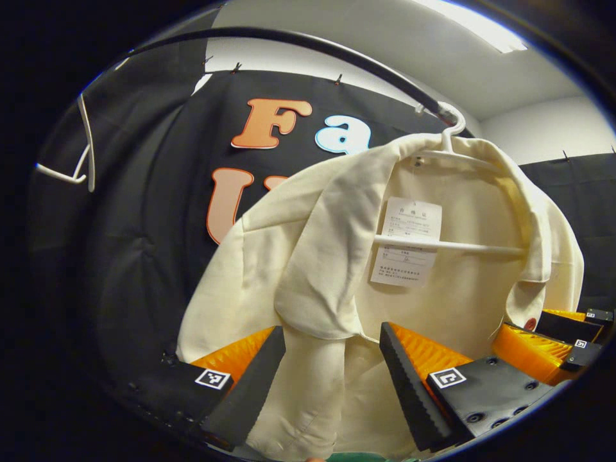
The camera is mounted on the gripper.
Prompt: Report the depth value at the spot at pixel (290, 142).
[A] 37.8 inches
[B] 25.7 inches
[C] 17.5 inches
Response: B

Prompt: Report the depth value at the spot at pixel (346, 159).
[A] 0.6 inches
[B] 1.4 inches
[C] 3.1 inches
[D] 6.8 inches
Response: D

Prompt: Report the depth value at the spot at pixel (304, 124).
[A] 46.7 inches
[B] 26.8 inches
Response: B

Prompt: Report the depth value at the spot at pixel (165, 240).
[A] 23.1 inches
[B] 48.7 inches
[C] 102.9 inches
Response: A

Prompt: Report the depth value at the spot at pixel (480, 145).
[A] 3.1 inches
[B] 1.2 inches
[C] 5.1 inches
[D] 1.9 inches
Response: C

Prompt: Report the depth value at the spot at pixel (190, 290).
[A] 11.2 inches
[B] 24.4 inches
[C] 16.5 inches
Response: B

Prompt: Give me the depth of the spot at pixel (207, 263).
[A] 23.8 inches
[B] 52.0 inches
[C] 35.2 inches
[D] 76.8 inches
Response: A

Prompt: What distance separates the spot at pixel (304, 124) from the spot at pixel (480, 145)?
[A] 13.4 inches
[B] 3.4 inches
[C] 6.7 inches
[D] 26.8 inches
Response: D

